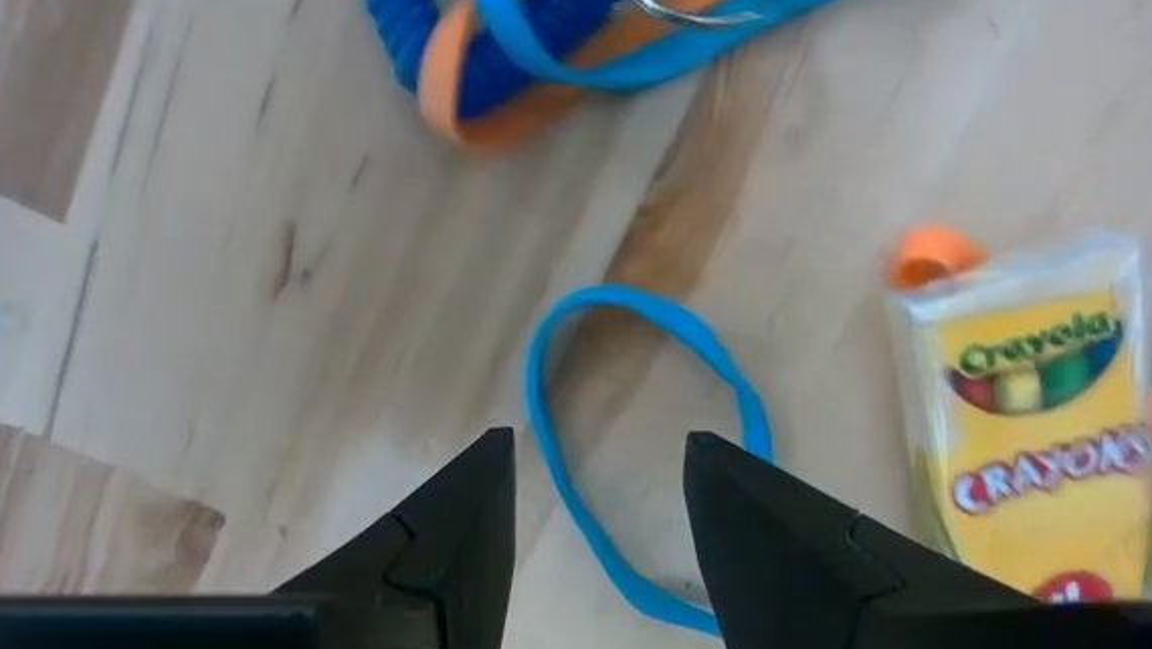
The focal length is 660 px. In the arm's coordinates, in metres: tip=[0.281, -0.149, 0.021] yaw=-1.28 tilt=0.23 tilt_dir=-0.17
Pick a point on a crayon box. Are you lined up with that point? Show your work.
Crayon box: pixel (1039, 437)
Where the gripper would land: (584, 442)
Gap right in the picture ≈ 0.071 m
Gap up in the picture ≈ 0.005 m
Picture right, in the arm's axes = (cos(yaw), sin(yaw)) = (cos(-1.28), sin(-1.28)) = (0.287, -0.958)
Picture up, in the arm's axes = (-sin(yaw), cos(yaw)) = (0.958, 0.287)
Move = gap right × picture right + gap up × picture up = 0.071 × (0.287, -0.958) + 0.005 × (0.958, 0.287) = (0.025, -0.067) m
New position = tip + move = (0.281, -0.149) + (0.025, -0.067) = (0.306, -0.216) m
Length of the move = √(0.025² + (-0.067)²) = 0.072 m
Lined up (within 0.02 m)? 0.072 ≥ 0.02, so no
